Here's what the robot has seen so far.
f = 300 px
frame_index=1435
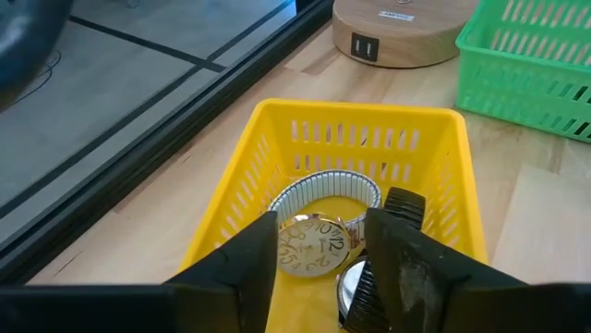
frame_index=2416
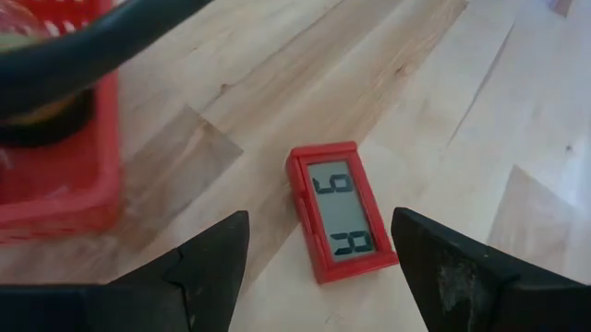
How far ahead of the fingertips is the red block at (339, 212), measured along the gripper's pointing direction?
27 millimeters
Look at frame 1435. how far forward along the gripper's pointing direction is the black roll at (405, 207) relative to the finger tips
31 millimeters
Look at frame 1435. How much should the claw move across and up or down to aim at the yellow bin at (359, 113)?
Right by 24 millimeters, up by 28 millimeters
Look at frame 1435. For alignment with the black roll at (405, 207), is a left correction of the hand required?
No
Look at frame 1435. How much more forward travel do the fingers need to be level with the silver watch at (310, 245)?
31 millimeters
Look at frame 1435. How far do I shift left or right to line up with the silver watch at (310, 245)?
Left by 4 millimeters
